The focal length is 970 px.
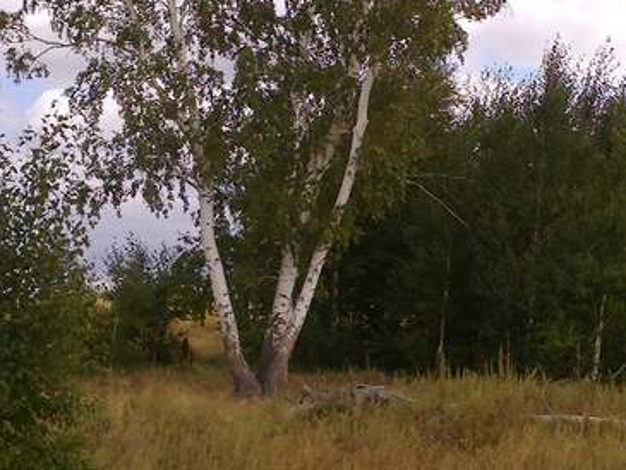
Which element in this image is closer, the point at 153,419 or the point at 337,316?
the point at 153,419

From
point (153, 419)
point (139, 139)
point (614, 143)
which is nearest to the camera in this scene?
point (153, 419)

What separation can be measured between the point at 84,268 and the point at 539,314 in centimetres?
1483

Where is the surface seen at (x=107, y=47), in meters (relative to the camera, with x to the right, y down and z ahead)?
(-3.74, -3.44, 18.50)

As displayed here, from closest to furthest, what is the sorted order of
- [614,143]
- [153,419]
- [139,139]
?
[153,419] < [139,139] < [614,143]

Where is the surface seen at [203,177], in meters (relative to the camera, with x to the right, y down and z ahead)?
(-2.00, -1.05, 18.30)

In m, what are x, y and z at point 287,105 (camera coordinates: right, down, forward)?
(-0.45, -2.44, 18.62)

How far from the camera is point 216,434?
11516 millimetres

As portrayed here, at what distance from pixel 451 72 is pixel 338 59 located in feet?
24.1

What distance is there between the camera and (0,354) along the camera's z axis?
22.6 ft

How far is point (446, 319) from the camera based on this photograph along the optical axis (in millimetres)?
22503

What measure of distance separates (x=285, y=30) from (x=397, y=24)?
2.45m

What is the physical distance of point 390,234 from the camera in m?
23.8

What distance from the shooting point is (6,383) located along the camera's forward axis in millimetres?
6831

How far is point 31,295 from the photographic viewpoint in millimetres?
7043

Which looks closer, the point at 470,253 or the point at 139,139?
the point at 139,139

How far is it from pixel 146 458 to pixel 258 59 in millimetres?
9988

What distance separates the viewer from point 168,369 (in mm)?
22877

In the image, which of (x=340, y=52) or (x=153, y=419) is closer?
(x=153, y=419)

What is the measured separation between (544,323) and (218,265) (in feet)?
23.2

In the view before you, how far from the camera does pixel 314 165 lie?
1841 centimetres

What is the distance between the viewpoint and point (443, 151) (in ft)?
73.4

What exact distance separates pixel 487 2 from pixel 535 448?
1063 centimetres
